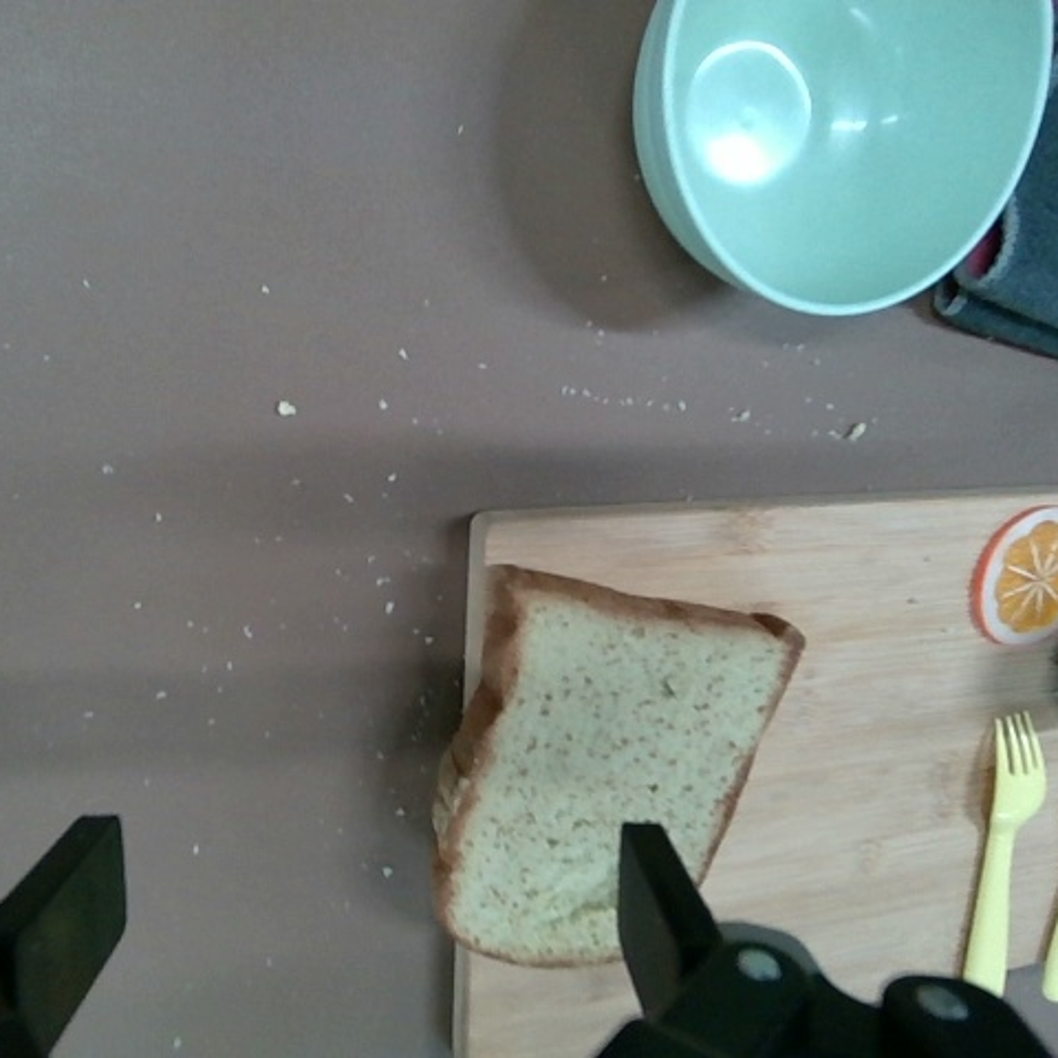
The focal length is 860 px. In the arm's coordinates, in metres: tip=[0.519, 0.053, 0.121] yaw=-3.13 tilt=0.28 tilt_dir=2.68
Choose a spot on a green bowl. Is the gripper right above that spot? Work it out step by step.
Green bowl: at (843, 137)
Going straight down, the gripper lands at: (303, 625)
Offset right in the picture ≈ 0.173 m
Offset up in the picture ≈ 0.153 m
Picture right, in the arm's axes = (cos(yaw), sin(yaw)) = (cos(-3.13), sin(-3.13)) = (-1.000, -0.012)
Picture up, in the arm's axes = (-sin(yaw), cos(yaw)) = (0.012, -1.000)
Move = offset right * picture right + offset up * picture up = 0.173 * (-1.000, -0.012) + 0.153 * (0.012, -1.000) = (-0.171, -0.155) m
Goal = tip + move = (0.519, 0.053) + (-0.171, -0.155) = (0.348, -0.102) m
Distance to move = sqrt((-0.171)^2 + (-0.155)^2) = 0.231 m
Lined up (within 0.02 m)? 0.231 >= 0.02, so no
